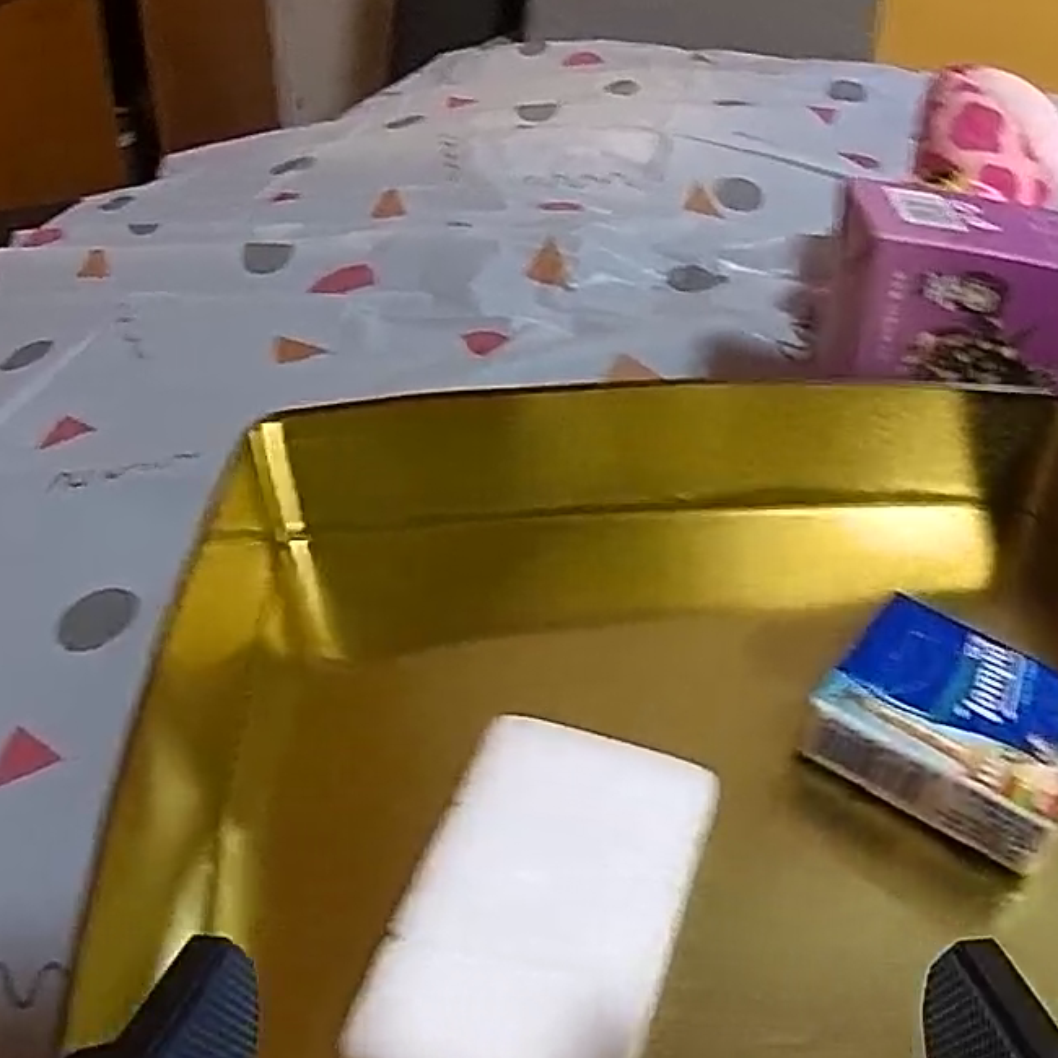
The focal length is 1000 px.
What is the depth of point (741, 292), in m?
0.447
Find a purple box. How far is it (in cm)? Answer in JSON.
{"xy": [1006, 305], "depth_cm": 28.6}
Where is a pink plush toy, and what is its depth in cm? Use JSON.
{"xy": [1006, 131], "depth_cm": 34.8}
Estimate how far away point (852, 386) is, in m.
0.306
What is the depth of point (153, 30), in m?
0.962
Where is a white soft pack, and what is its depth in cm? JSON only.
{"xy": [541, 931], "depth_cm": 20.5}
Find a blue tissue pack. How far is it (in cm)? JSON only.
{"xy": [954, 728], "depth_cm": 23.9}
